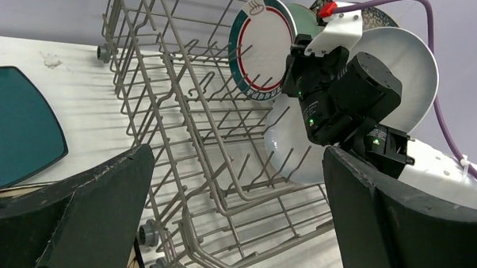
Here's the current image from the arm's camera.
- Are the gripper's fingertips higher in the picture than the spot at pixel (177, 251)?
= yes
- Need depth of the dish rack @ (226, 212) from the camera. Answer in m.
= 0.281
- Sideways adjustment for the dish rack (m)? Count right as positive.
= -0.014
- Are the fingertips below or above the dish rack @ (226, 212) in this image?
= above
